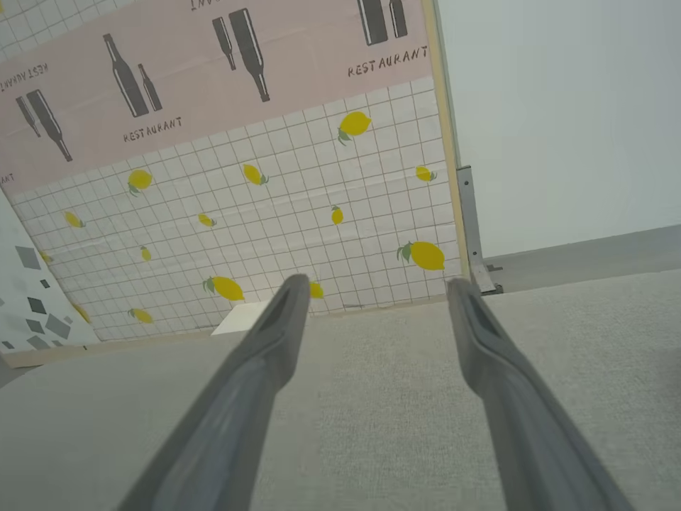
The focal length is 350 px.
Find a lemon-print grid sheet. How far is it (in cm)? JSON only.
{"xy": [184, 229], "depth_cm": 92.7}
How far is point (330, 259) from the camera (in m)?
0.907
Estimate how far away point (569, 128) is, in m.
0.859
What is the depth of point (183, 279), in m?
1.002
